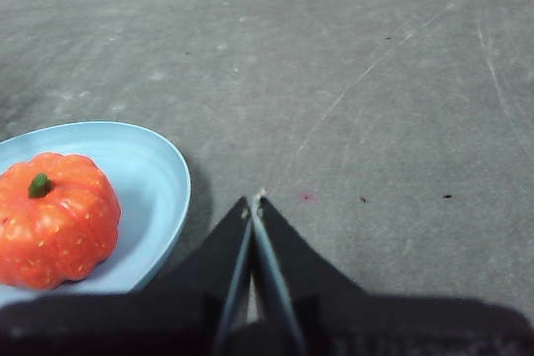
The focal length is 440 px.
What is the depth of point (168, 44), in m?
0.539
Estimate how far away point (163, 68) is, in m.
0.488
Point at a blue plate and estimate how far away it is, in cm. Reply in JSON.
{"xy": [145, 168], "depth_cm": 33.5}
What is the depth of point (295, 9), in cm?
59.2
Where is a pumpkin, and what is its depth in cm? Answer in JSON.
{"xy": [42, 221], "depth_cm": 23.2}
